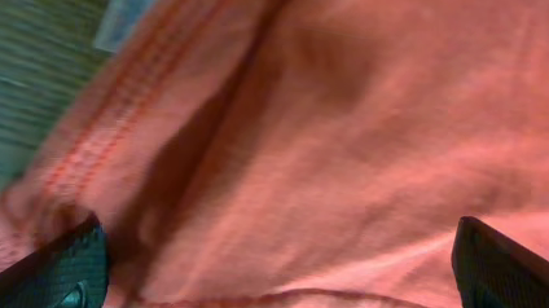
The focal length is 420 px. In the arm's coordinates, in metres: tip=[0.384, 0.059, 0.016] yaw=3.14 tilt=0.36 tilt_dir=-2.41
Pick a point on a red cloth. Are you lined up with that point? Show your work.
Red cloth: pixel (404, 65)
Going straight down, the gripper lands at: (255, 192)
Gap right in the image ≈ 0.047 m
Gap up in the image ≈ 0.035 m
Image right, in the arm's axes = (cos(yaw), sin(yaw)) = (cos(3.14), sin(3.14)) = (-1.000, 0.002)
Image up, in the arm's axes = (-sin(yaw), cos(yaw)) = (-0.002, -1.000)
Move = gap right * image right + gap up * image up = 0.047 * (-1.000, 0.002) + 0.035 * (-0.002, -1.000) = (-0.047, -0.035) m
Goal = tip + move = (0.384, 0.059) + (-0.047, -0.035) = (0.337, 0.024) m
Length of the move = sqrt((-0.047)^2 + (-0.035)^2) = 0.059 m
Lined up (within 0.02 m)? 0.059 >= 0.02, so no
